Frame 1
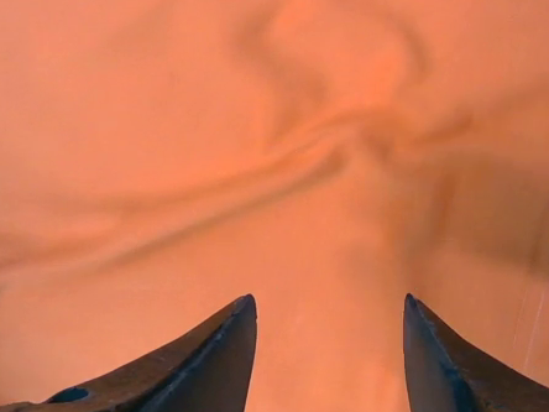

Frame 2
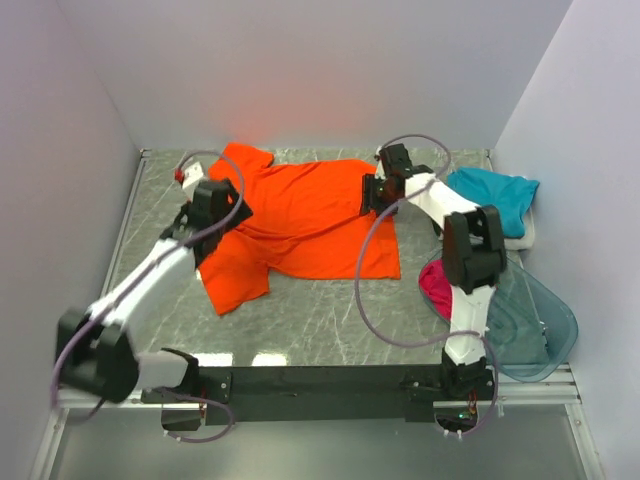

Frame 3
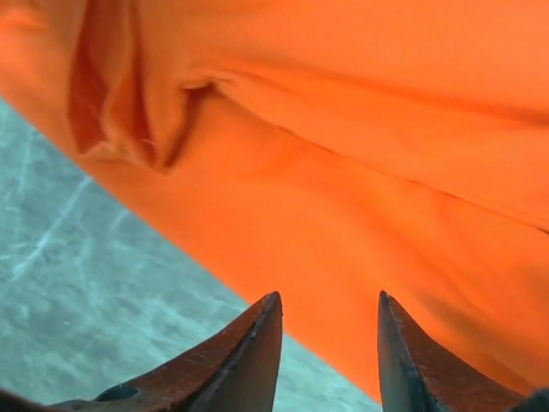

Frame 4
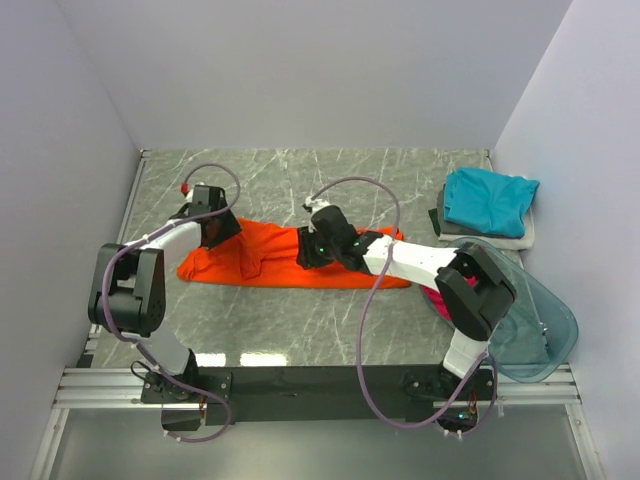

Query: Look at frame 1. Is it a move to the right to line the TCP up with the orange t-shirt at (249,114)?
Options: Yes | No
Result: No
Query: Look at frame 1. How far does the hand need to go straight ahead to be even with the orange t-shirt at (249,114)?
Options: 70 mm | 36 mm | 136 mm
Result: 70 mm
